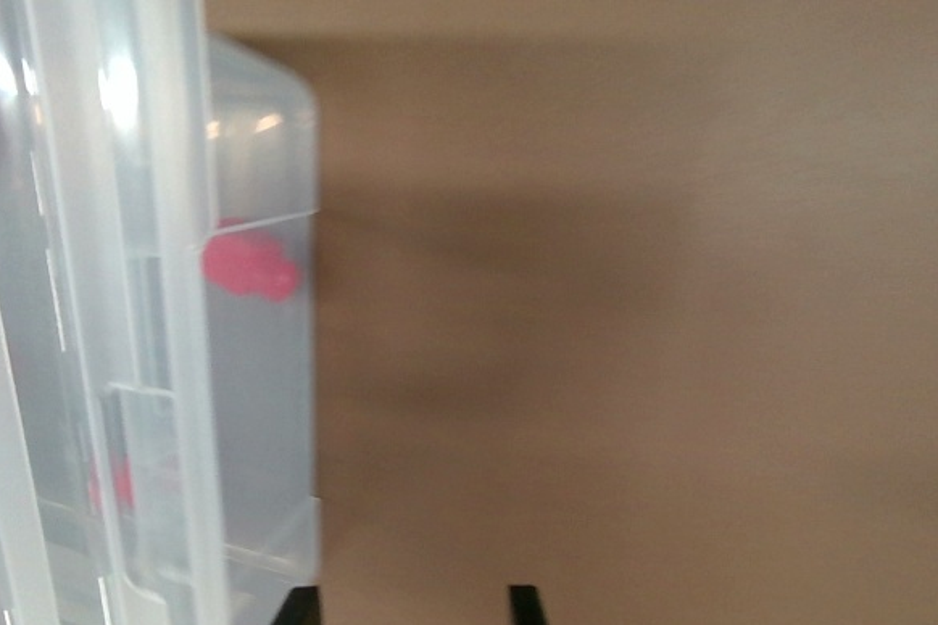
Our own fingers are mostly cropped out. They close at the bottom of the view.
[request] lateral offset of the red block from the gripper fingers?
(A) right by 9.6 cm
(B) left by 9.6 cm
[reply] B
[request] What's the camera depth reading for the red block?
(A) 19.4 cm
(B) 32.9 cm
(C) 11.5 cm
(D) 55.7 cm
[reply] B
